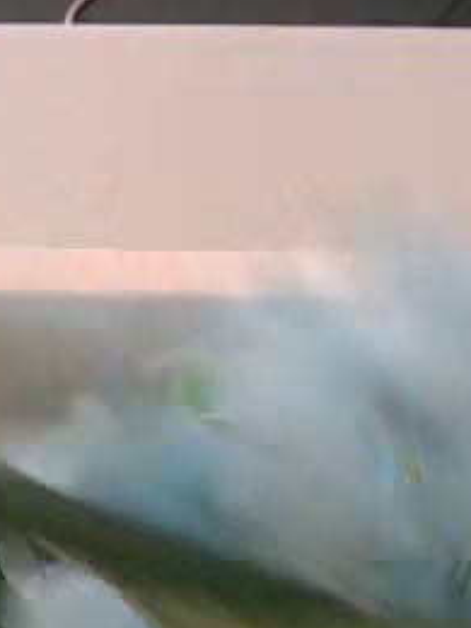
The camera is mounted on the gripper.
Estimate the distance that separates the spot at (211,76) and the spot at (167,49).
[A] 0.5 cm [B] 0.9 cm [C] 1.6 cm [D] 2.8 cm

[D] 2.8 cm

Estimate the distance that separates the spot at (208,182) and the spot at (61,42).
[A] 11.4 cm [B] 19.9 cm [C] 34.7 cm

[A] 11.4 cm

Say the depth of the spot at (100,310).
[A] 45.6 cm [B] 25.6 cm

[B] 25.6 cm

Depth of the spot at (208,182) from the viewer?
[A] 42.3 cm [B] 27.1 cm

[A] 42.3 cm

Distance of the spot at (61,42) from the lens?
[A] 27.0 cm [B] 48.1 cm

[B] 48.1 cm

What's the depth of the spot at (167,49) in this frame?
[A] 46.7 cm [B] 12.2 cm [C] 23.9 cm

[A] 46.7 cm

